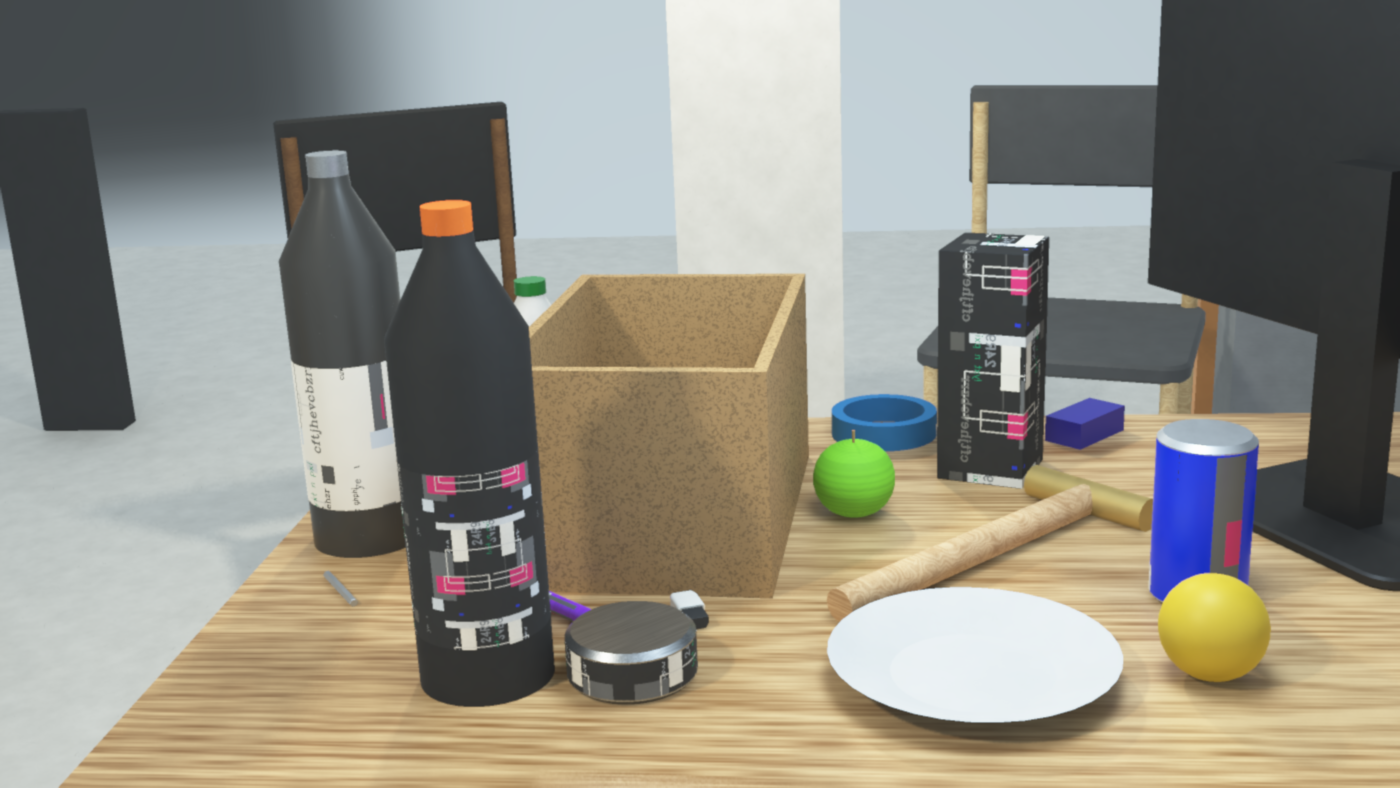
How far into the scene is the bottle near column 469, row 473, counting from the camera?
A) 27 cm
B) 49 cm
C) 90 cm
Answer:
C
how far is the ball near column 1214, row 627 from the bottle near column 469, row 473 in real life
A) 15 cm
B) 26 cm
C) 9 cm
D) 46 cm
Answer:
D
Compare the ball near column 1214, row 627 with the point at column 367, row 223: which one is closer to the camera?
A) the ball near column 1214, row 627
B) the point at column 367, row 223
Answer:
A
